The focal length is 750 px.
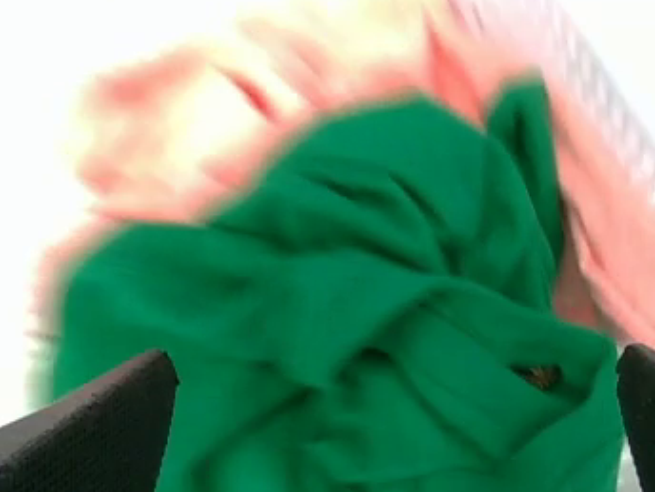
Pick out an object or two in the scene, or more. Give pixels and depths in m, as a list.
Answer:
- pink garment (160, 132): 0.329 m
- t-shirt (351, 437): 0.240 m

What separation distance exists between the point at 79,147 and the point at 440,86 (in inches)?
6.26

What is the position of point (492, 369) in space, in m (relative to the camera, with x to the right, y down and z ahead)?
(0.054, 0.040, 0.241)

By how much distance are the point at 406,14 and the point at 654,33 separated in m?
0.124

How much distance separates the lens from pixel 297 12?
35.0cm

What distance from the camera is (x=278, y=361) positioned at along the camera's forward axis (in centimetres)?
23.4

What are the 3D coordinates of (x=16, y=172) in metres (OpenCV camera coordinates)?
(-0.175, -0.041, 0.441)

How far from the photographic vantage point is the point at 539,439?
0.768ft

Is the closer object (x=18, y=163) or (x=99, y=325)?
(x=99, y=325)

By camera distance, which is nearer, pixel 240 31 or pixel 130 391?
pixel 130 391

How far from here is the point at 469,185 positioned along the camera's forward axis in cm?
25.5

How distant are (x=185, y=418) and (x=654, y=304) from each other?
16.5 centimetres

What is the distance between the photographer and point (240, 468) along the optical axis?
24.5 cm

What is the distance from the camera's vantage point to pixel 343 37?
33.7cm

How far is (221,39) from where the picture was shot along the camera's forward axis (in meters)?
0.333

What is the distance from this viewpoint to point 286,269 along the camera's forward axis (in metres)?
0.235

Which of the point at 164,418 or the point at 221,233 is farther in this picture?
the point at 221,233

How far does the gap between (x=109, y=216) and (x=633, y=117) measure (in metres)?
0.213
